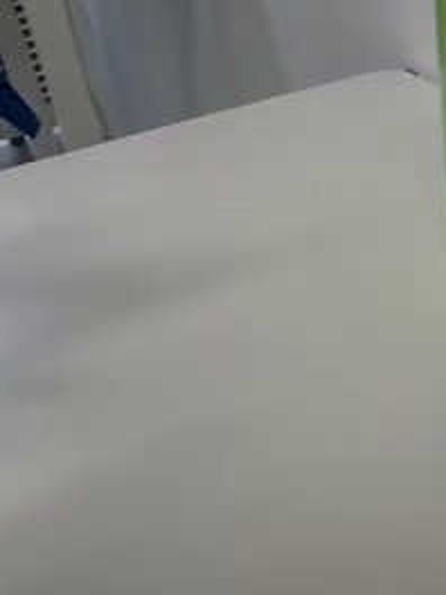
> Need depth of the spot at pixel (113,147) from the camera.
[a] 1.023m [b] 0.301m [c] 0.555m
[a]
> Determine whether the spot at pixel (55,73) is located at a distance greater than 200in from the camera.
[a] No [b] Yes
[a]
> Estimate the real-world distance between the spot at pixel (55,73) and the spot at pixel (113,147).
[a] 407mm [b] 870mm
[b]
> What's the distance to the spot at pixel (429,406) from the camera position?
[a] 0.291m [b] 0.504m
[b]
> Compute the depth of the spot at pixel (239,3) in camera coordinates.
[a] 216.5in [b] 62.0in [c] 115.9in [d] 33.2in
[b]
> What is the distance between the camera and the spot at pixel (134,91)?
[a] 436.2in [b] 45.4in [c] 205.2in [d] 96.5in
[d]
